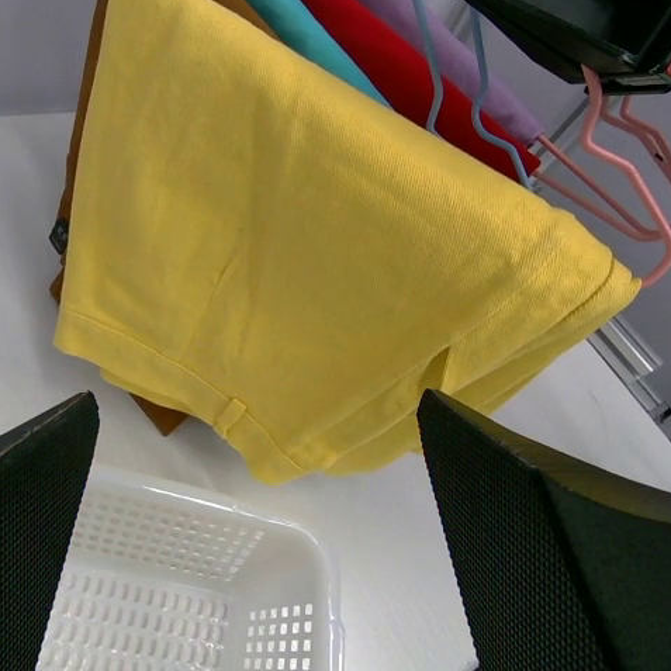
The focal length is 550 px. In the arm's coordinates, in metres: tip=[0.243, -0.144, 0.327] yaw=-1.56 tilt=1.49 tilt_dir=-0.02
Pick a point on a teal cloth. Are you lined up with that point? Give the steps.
Teal cloth: pixel (318, 44)
Going straight down, the gripper lands at: (131, 597)
Gap right in the image ≈ 0.051 m
Gap up in the image ≈ 0.282 m
Image right, in the arm's axes = (cos(yaw), sin(yaw)) = (cos(-1.56), sin(-1.56)) = (0.011, -1.000)
Image up, in the arm's axes = (-sin(yaw), cos(yaw)) = (1.000, 0.011)
Move = gap right * image right + gap up * image up = 0.051 * (0.011, -1.000) + 0.282 * (1.000, 0.011) = (0.283, -0.048) m
Goal = tip + move = (0.243, -0.144) + (0.283, -0.048) = (0.526, -0.192) m
Distance to move = sqrt(0.283^2 + (-0.048)^2) = 0.287 m
Lined up (within 0.02 m)? 0.287 >= 0.02, so no
